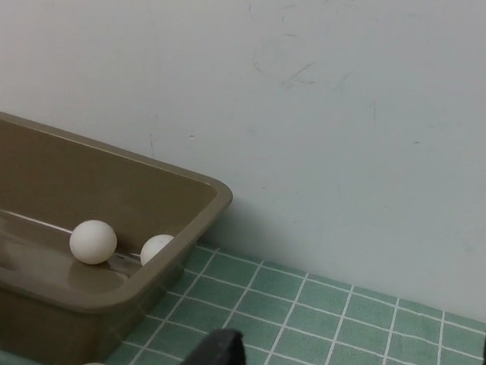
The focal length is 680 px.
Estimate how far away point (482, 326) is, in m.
0.688
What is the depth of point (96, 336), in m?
0.491
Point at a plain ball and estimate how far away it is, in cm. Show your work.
Position in the image: (93, 241)
Edge pixels: (76, 258), (109, 226)
Apparent size = sqrt((109 - 76)^2 + (258 - 226)^2) = 46 px
Physical size ≈ 4.0 cm
Distance from the camera = focal length * physical size / apparent size = 680 * 4.0 / 46 = 59.1 cm
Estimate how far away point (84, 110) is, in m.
0.678
